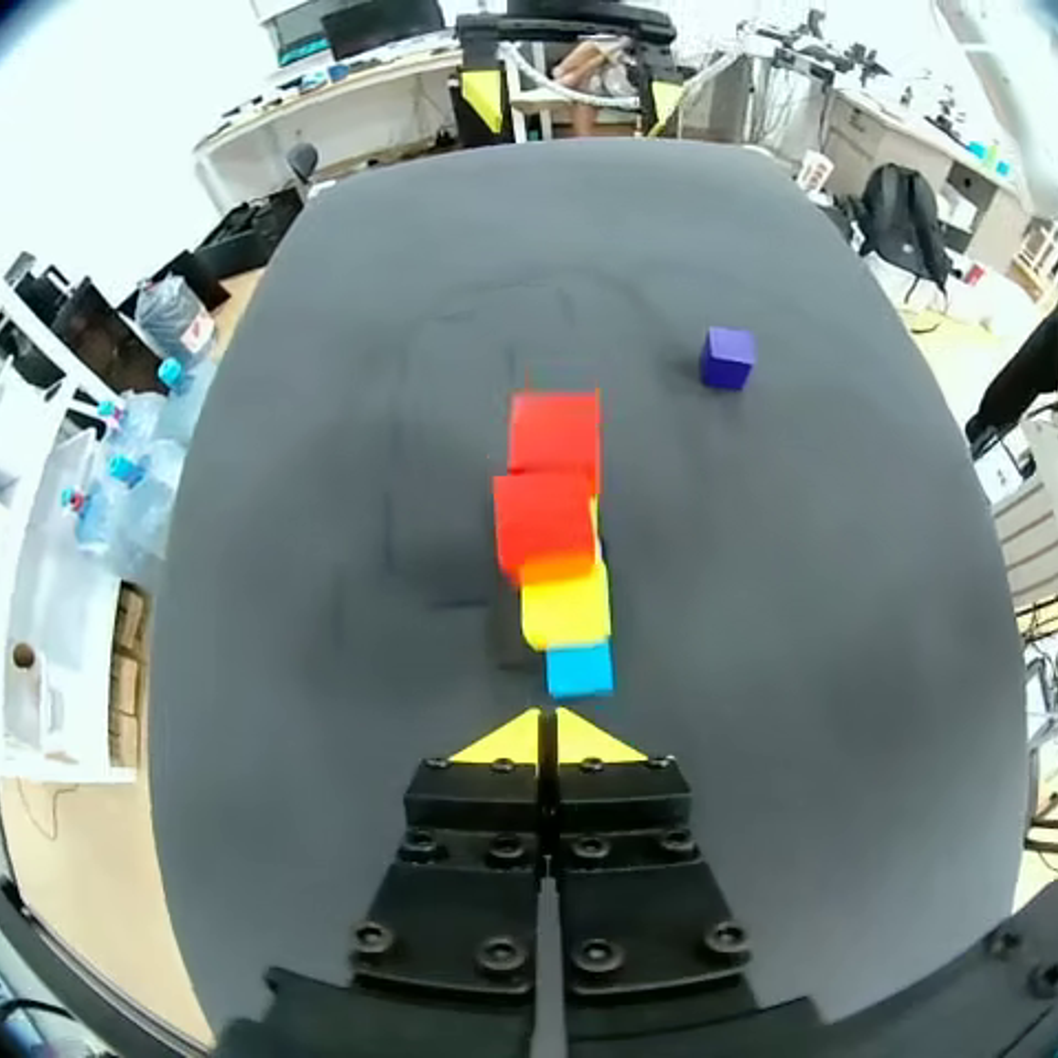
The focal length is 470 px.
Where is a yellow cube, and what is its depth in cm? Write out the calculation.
Position in the image: (560, 611)
Edge pixels: (520, 610), (608, 601)
Size in pixels = √((608 - 520)² + (610 - 601)²) = 88 px
True size ≈ 3.2 cm
Distance from the camera = focal length × true size / size in pixels = 470 × 3.2 / 88 = 17.1 cm
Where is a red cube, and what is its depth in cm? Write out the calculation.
Position in the image: (541, 508)
Edge pixels: (541, 475), (547, 576)
Size in pixels = √((547 - 541)² + (576 - 475)²) = 101 px
True size ≈ 3.4 cm
Distance from the camera = focal length × true size / size in pixels = 470 × 3.4 / 101 = 15.8 cm
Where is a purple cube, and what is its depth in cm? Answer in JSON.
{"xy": [728, 358], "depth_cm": 27.4}
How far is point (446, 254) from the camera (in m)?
0.381
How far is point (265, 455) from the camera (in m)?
0.312
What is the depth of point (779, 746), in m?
0.218
